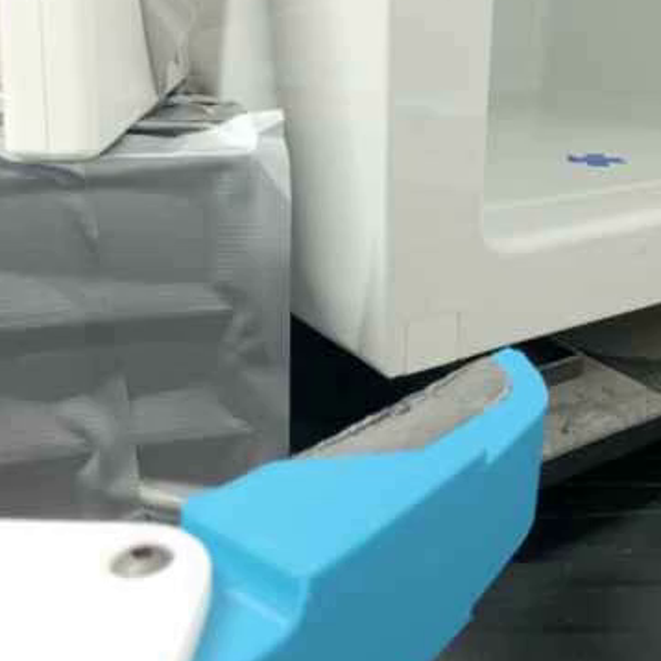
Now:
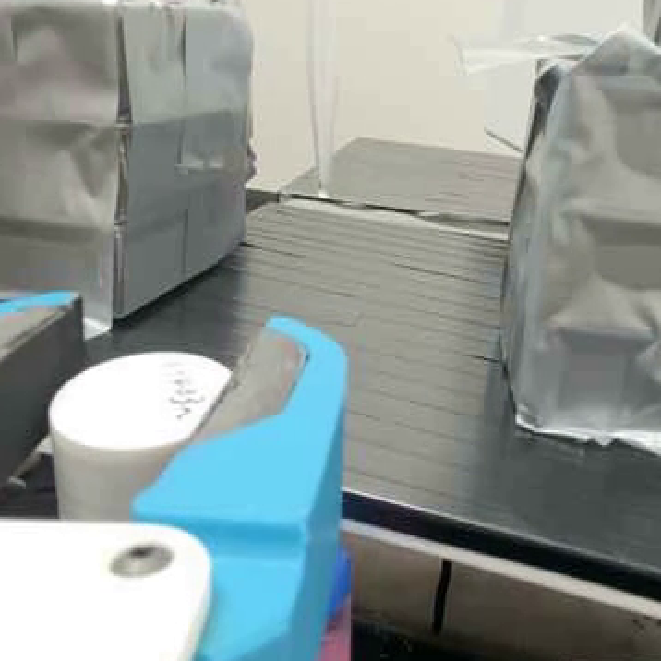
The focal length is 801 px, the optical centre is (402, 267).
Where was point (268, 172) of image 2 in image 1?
out of view
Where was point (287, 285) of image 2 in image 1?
out of view
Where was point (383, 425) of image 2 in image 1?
out of view
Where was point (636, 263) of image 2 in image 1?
[39, 373]
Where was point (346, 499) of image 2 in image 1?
out of view
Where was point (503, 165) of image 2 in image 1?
hidden
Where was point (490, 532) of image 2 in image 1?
out of view
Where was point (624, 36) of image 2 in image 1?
out of view
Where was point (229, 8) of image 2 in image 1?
out of view
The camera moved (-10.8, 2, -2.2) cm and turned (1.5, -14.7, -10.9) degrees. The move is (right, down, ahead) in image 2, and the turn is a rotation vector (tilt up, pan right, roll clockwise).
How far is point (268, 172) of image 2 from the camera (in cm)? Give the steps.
Match in image 1: out of view, so can't triangulate
Depth by eye ~ 116.8 cm
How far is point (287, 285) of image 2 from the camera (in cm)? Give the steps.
Match in image 1: out of view, so can't triangulate
Depth by eye ~ 35.5 cm
